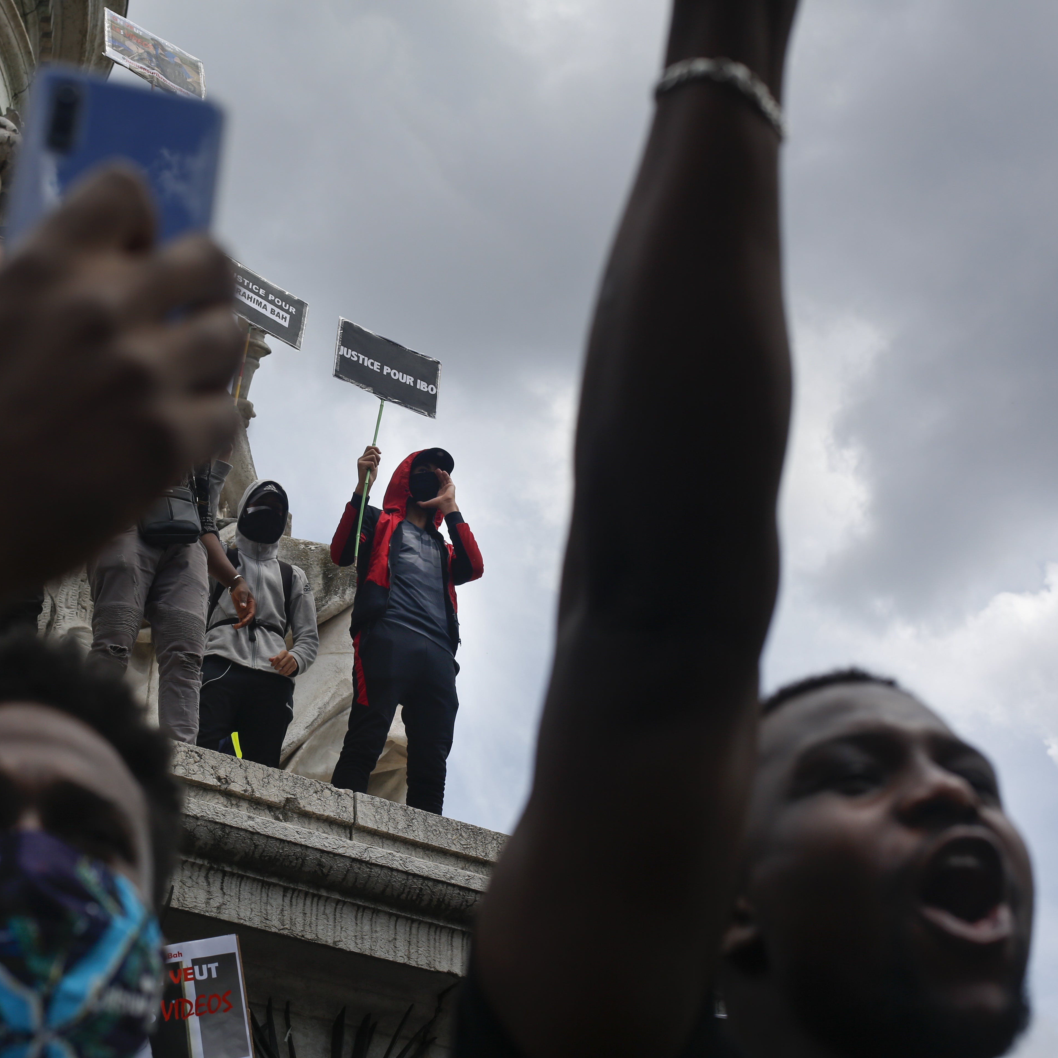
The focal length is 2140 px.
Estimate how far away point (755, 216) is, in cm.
91.6
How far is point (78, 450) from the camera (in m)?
0.844
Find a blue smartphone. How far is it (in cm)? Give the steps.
Location: (114, 134)
Opposite edges: (24, 143), (216, 154)
Apparent span = sqrt((216 - 24)^2 + (154 - 143)^2) = 192 px
Real span: about 8.1 cm
Distance = focal length * real span / apparent span = 2140 * 8.1 / 192 = 90.3 cm
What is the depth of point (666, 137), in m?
0.921
